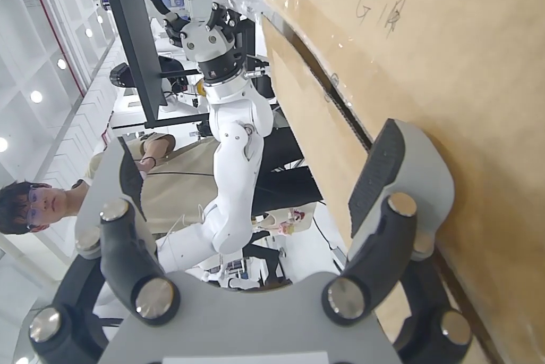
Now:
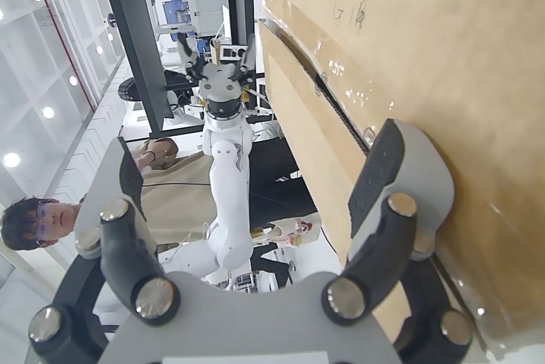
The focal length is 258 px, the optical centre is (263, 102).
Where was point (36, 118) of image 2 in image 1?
[24, 102]
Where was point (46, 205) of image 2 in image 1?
[38, 190]
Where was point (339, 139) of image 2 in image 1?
hidden
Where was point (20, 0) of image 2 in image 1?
out of view
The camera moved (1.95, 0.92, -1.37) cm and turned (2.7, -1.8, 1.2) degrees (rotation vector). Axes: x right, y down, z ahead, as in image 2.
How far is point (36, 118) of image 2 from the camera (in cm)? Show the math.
Match in image 1: (24, 102)
Lens distortion: too large to triangulate
Estimated depth ≈ 407.8 cm
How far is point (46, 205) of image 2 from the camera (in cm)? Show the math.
Match in image 1: (38, 190)
Lens distortion: too large to triangulate
Estimated depth ≈ 101.3 cm
